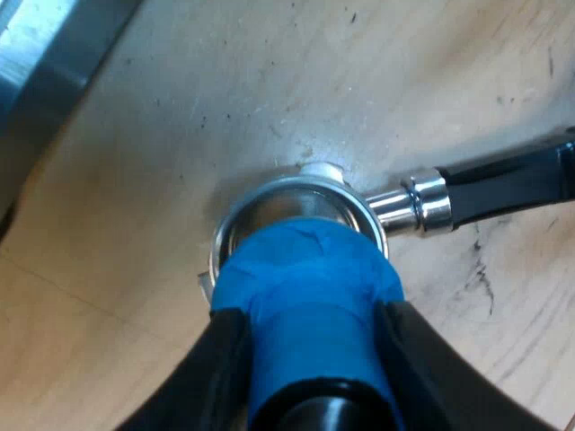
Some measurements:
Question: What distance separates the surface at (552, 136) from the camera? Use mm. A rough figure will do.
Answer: Approx. 222 mm

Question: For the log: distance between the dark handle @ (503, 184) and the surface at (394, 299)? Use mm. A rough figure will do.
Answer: Approx. 87 mm

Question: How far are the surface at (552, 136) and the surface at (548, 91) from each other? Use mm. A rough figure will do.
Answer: Approx. 21 mm

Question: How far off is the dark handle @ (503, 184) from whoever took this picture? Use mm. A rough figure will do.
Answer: Approx. 201 mm

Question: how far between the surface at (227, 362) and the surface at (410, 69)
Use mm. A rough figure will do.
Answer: Approx. 165 mm

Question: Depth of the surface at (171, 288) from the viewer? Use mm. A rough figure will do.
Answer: Approx. 214 mm

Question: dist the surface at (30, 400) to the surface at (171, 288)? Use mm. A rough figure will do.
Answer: Approx. 67 mm

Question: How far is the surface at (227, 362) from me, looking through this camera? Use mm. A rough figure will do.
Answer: Approx. 92 mm

